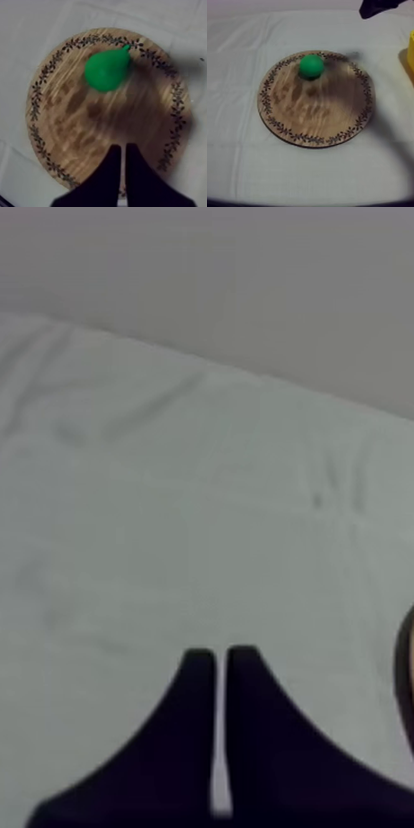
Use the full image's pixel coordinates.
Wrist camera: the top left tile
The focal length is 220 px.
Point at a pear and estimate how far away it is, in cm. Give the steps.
Position in the image: (106, 68)
Endpoints: (104, 51), (115, 90)
Apparent size = sqrt((115 - 104)^2 + (90 - 51)^2) = 41 px
Actual size ≈ 6.6 cm
Distance = focal length * actual size / apparent size = 220 * 6.6 / 41 = 35.4 cm
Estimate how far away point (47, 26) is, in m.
0.415
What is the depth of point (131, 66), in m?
0.377
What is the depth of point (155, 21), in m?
0.380
